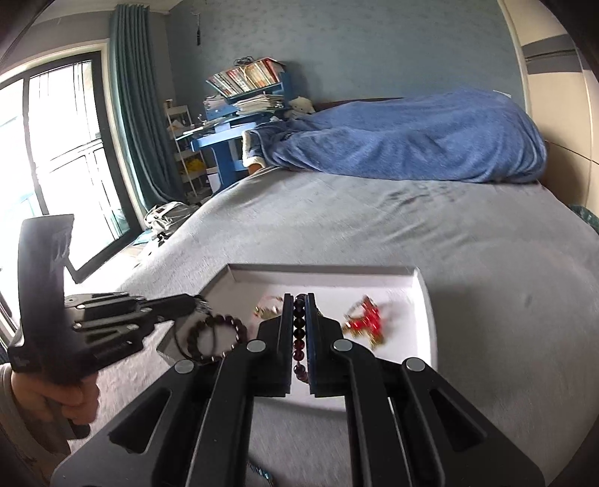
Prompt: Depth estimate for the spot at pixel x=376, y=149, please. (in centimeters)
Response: 82.0 cm

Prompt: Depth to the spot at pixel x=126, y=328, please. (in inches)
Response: 4.7 in

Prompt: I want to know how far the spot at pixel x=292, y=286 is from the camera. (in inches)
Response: 13.4 in

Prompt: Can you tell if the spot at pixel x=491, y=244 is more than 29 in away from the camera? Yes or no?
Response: no

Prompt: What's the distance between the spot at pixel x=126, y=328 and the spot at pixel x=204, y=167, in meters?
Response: 2.293 m

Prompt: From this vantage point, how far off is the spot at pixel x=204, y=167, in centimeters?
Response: 209.3 cm

